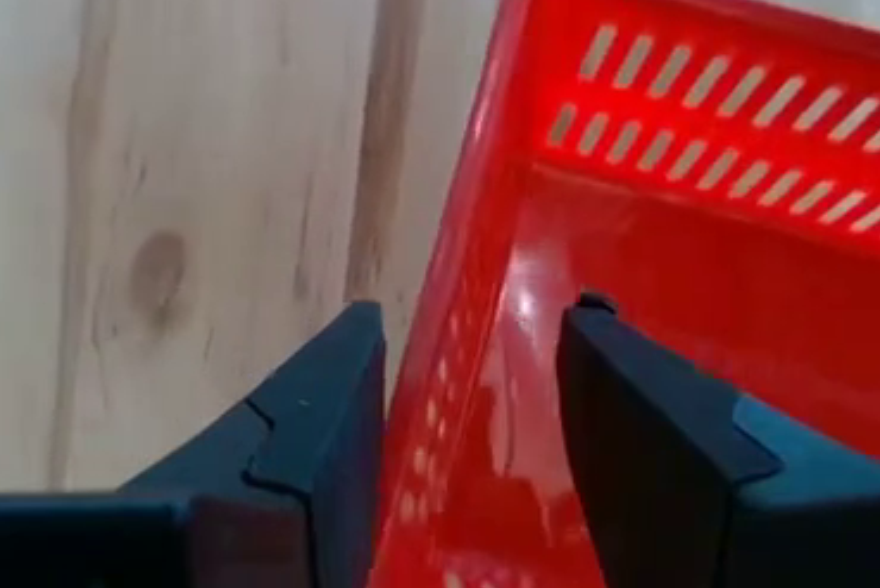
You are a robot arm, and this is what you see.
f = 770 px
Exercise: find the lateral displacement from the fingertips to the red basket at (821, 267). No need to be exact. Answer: 9 centimeters right
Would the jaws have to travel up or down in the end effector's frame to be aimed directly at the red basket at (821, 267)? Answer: down
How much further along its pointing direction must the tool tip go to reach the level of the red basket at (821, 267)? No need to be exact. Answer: 8 centimeters
